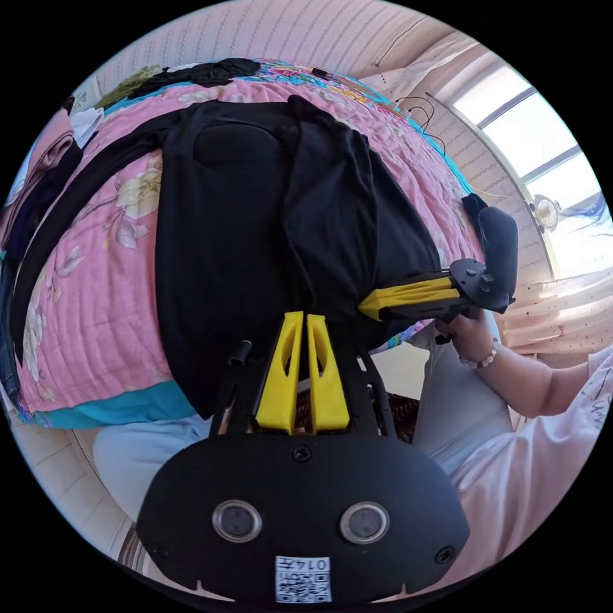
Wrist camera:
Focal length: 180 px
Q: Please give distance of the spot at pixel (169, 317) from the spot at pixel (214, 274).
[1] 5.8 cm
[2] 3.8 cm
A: 1
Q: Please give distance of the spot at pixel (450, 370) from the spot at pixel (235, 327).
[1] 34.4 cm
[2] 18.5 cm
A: 1
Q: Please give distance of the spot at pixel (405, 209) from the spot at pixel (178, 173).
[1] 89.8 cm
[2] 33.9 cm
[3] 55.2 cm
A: 2
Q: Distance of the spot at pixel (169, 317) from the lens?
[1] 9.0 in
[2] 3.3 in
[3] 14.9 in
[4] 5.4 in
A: 4
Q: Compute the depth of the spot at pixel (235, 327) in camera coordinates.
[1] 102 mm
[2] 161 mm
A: 2
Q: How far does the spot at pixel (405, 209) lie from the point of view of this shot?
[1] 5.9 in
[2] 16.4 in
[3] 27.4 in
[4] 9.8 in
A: 4
